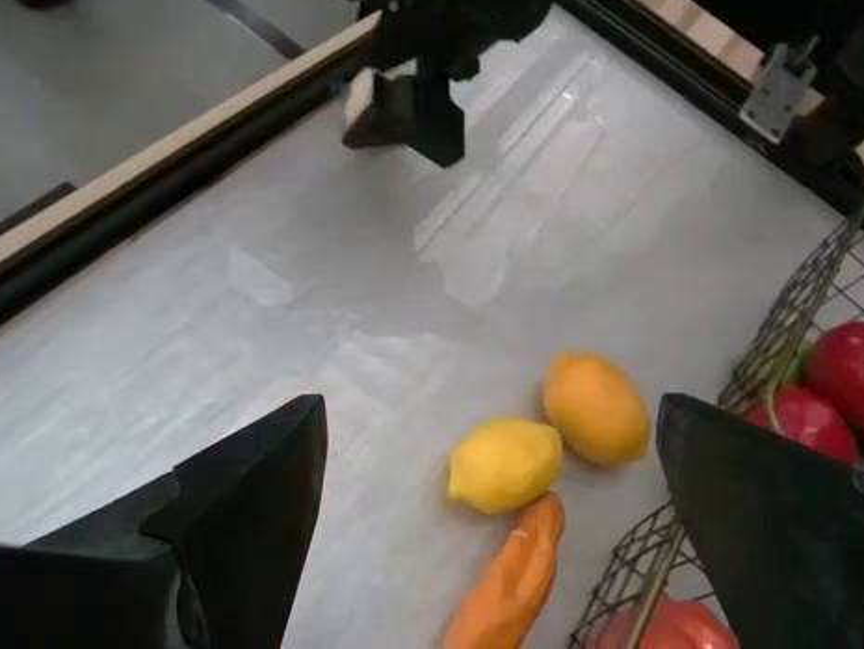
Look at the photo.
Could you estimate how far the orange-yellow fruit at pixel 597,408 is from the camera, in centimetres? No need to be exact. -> around 37 cm
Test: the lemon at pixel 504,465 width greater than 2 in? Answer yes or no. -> yes
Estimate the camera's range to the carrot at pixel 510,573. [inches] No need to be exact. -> around 13 in
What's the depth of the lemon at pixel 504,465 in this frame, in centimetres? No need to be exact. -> around 33 cm
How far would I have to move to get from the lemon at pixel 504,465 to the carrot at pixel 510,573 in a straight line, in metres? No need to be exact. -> around 0.06 m
